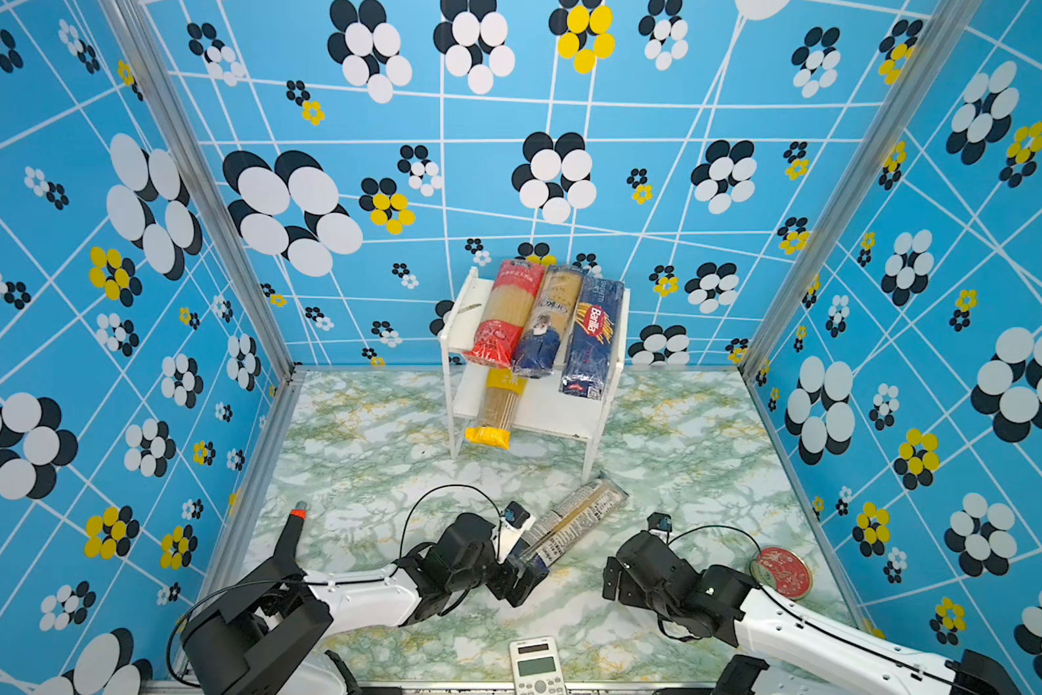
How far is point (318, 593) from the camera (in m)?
0.488
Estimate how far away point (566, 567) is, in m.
0.907
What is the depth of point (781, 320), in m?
1.108
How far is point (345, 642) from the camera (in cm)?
82.4
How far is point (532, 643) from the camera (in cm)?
81.0
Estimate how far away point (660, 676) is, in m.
0.788
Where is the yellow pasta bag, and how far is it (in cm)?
(505, 390), 92.5 cm
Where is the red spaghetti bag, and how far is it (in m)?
(496, 341), 0.741 m
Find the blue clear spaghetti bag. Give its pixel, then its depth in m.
(551, 311), 0.808 m
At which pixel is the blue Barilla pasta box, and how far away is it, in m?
(597, 313), 0.789 m
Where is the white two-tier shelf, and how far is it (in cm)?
(538, 410), 92.4 cm
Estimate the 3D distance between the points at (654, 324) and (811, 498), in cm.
50.9
